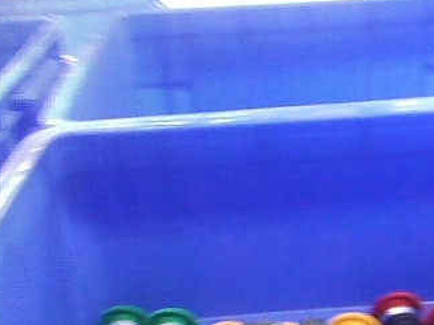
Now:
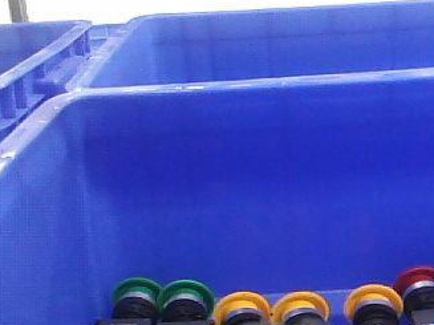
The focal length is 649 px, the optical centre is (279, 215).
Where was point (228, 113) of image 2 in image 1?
[210, 148]
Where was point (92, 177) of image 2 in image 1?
[74, 211]
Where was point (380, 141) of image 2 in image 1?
[359, 172]
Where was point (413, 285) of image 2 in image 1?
[391, 311]
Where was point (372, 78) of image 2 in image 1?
[352, 114]
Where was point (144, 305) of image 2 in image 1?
out of view
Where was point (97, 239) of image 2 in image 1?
[81, 270]
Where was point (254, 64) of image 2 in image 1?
[231, 62]
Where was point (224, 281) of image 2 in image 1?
[207, 304]
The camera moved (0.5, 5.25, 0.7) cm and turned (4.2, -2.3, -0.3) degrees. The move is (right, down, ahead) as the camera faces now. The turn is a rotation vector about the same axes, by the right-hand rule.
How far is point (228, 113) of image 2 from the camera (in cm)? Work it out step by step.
In image 1: (210, 148)
Lens distortion: small
With the camera's turn undone = (210, 148) rotated by (-4.2, 2.3, 0.3) degrees = (237, 196)
Parallax in y = 196 - 113 = 83 px
Pixels from centre = 196 - 215 = -19 px
Depth = (focal length * move down - pixels from centre * move ahead) / parallax = (649 * 5.25 - (-19) * 0.7) / 83 = (3407.25 - (-13.3)) / 83 = 3420.55 / 83 = 41.2 cm
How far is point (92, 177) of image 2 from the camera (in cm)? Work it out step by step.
In image 1: (74, 211)
Lens distortion: small
With the camera's turn undone = (74, 211) rotated by (-4.2, 2.3, 0.3) degrees = (102, 257)
Parallax in y = 257 - 177 = 80 px
Pixels from centre = 257 - 215 = 42 px
Depth = (focal length * move down - pixels from centre * move ahead) / parallax = (649 * 5.25 - 42 * 0.7) / 80 = (3407.25 - 29.4) / 80 = 3377.85 / 80 = 42.2 cm
